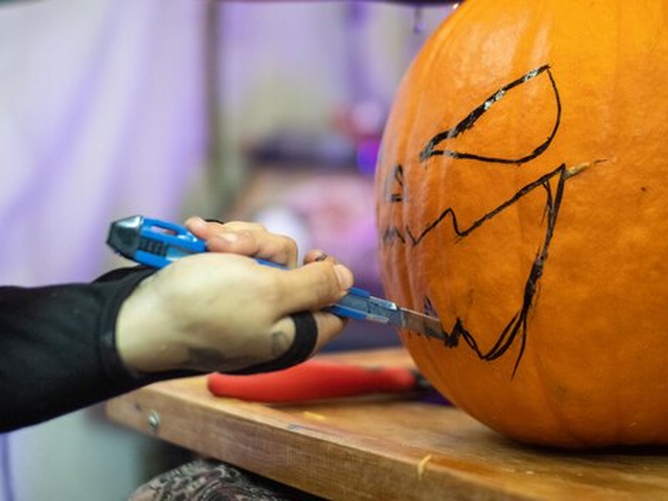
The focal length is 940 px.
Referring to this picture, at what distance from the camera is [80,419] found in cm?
148

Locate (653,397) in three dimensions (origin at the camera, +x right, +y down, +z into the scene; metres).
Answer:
(0.23, 0.11, 0.68)

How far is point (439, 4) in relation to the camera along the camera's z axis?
1.56 m

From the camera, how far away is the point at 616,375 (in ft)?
2.23

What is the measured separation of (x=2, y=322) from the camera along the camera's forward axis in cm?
59

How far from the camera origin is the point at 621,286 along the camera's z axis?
0.67 metres

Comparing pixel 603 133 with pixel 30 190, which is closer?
pixel 603 133

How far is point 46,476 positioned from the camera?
4.76ft

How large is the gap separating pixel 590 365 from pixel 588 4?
0.27 metres

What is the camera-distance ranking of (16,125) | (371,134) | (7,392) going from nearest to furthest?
(7,392), (16,125), (371,134)

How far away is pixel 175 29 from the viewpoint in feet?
5.20

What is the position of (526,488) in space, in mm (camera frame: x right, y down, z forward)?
(120, 149, 582)

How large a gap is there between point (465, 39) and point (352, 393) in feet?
1.37

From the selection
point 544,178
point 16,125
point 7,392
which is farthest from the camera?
point 16,125

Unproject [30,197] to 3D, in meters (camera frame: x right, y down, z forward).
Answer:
(-0.47, -0.08, 1.47)

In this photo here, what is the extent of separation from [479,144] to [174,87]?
0.97m

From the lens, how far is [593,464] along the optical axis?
69 centimetres

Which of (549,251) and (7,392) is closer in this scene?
(7,392)

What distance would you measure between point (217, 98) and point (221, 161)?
0.11m

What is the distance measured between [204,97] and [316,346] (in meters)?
1.06

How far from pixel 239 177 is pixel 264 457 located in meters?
0.87

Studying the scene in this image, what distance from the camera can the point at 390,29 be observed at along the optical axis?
1.77 metres

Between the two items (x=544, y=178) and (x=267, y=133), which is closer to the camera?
(x=544, y=178)
